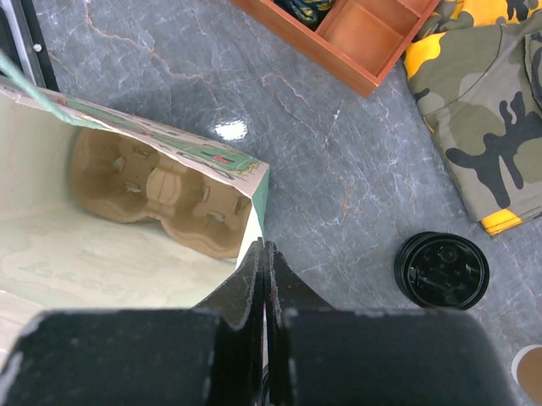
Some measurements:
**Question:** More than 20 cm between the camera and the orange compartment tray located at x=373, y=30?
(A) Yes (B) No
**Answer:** A

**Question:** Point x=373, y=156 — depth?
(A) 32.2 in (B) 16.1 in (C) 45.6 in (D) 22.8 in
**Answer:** B

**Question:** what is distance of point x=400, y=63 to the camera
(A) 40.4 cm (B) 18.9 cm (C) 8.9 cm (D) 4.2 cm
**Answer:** A

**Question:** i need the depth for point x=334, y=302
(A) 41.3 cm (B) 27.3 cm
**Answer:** A

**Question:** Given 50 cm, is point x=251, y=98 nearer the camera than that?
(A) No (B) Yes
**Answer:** B

